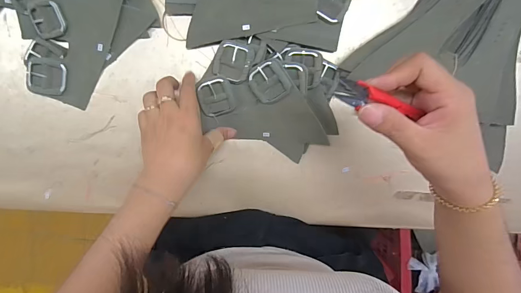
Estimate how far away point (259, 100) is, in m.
0.39
